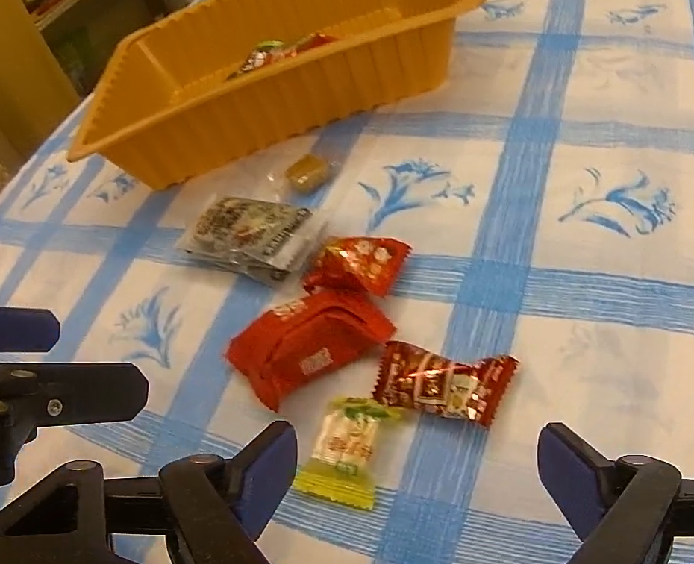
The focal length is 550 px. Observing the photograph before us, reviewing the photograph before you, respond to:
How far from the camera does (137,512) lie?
0.080 metres

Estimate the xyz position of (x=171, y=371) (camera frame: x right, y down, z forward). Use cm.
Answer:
(-8.9, 4.4, 26.9)

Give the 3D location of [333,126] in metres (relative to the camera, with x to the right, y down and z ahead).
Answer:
(-0.010, -0.101, 0.355)

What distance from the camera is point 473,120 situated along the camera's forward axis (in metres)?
0.317

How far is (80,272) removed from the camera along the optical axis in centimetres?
35.0

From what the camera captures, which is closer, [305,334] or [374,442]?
[374,442]

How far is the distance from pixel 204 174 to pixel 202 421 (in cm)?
18.8

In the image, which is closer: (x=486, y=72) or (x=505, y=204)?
(x=505, y=204)

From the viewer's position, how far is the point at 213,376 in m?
0.258

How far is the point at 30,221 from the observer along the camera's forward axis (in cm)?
42.7

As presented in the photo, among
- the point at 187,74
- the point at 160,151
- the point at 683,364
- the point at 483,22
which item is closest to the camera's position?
the point at 683,364

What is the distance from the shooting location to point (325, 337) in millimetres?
229

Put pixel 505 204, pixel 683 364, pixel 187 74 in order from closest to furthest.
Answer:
1. pixel 683 364
2. pixel 505 204
3. pixel 187 74

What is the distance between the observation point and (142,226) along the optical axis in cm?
35.6

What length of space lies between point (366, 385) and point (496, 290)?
2.77 inches

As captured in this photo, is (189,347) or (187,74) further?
(187,74)

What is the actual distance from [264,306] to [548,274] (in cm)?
13.6

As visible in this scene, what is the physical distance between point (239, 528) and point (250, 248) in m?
0.210

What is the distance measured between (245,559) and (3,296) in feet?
1.310

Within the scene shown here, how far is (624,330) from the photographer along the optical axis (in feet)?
0.674

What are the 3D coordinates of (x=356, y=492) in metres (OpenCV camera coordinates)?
(0.002, 0.078, 0.196)

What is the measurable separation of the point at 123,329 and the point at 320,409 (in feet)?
0.454

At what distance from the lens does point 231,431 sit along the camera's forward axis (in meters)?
0.236
